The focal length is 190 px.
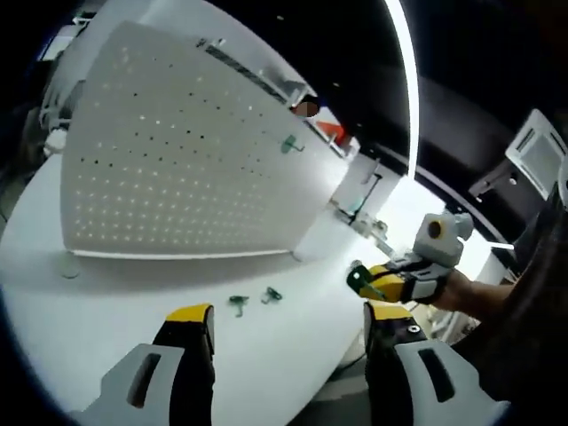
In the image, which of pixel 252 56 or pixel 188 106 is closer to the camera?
pixel 188 106

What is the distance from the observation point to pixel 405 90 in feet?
6.030

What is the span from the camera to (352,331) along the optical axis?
0.445m

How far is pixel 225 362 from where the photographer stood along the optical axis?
218 millimetres

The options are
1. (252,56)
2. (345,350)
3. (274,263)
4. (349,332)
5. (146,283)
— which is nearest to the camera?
(146,283)

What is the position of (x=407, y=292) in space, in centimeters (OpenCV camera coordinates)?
(12.9, 8.0, 15.9)

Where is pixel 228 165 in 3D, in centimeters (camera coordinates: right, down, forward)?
(-10.4, -9.2, 31.9)

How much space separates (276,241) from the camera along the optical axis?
592 millimetres

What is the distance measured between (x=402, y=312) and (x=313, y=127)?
3639 mm

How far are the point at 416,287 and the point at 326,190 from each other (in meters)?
0.483

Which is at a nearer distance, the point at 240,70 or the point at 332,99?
the point at 240,70

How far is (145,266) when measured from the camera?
280mm

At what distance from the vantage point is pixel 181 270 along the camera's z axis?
0.336 metres

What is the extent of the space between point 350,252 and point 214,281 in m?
0.964

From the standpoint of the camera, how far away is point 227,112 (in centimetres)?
25.4

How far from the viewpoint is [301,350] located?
1.032ft

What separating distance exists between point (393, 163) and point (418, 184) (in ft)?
3.146
